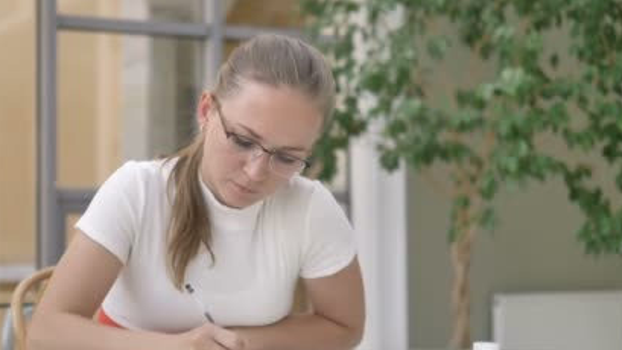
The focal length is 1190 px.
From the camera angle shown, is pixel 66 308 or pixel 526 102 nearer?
pixel 66 308

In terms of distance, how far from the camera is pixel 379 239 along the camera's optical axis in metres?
5.26

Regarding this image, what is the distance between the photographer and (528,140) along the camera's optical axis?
438 cm

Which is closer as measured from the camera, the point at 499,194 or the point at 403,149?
the point at 403,149

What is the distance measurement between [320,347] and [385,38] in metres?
2.94

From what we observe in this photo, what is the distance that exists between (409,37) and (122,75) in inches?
46.3

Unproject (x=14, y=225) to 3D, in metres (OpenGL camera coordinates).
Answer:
(-1.20, -0.21, -4.75)

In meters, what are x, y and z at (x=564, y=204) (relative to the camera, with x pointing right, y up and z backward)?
(1.19, -0.14, -5.67)

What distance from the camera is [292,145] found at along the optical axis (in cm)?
183

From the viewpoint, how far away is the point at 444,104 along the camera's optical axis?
4.67m

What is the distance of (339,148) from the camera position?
471 cm

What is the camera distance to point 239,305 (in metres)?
2.00

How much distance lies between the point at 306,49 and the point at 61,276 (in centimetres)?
54

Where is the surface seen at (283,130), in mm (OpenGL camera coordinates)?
(-42, 69, -1817)

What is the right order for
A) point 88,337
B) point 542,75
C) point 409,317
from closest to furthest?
point 88,337, point 542,75, point 409,317

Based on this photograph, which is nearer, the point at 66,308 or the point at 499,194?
the point at 66,308

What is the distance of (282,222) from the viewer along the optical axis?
2072 mm

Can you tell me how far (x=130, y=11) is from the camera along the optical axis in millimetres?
4878

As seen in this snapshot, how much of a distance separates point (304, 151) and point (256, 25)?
3.38m

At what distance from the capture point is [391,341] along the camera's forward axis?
17.4ft

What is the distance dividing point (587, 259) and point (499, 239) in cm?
54

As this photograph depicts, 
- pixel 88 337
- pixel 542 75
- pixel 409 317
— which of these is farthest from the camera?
pixel 409 317

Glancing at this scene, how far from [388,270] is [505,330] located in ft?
1.95
